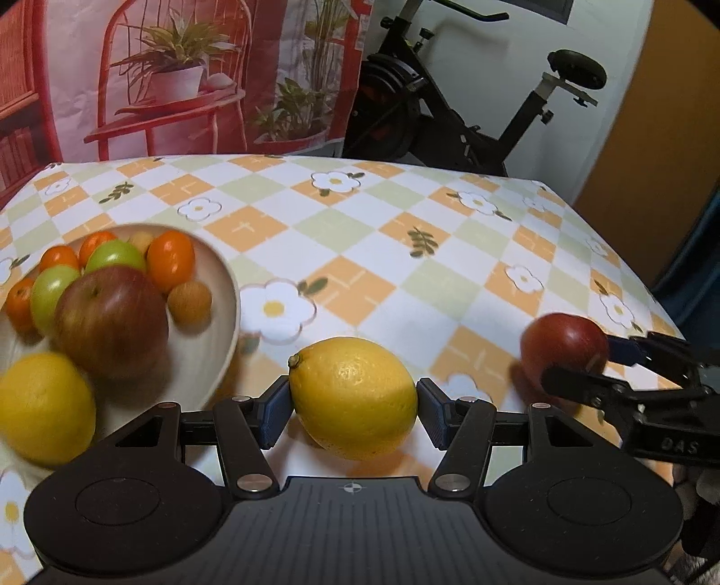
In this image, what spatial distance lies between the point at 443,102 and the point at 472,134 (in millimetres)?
275

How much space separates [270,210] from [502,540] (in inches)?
12.18

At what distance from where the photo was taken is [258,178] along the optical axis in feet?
1.135

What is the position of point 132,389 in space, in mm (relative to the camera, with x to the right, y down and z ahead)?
(-125, 49, 157)

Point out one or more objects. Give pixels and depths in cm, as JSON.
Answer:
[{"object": "shallow cream bowl", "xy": [227, 311], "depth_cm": 19.3}, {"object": "yellow lemon", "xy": [353, 398], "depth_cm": 12.4}]

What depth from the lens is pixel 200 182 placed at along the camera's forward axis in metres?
0.324

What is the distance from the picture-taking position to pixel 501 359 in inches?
8.86

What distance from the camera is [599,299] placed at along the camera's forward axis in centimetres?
30.3

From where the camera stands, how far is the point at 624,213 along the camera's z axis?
0.607m

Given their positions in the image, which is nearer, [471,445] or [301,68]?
[471,445]

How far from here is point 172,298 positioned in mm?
179

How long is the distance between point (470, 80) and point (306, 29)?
74.6cm

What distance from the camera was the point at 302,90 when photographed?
91.6cm

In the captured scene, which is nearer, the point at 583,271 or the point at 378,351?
the point at 378,351

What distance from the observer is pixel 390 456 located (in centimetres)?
16.7

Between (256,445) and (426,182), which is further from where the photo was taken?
(426,182)

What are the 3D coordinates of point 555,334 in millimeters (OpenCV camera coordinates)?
(120, 18, 173)

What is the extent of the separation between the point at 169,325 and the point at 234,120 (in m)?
0.833
